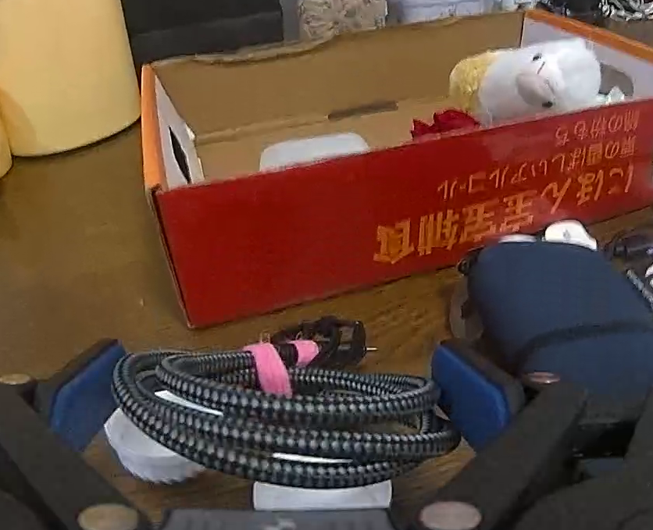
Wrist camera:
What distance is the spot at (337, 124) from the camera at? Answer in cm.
44.8 cm
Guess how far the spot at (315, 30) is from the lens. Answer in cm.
60.3 cm
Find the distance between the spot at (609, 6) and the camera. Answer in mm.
744 mm
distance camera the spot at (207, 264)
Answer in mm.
238 mm
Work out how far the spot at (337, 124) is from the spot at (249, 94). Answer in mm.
72 mm
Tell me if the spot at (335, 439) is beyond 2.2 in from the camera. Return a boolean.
true
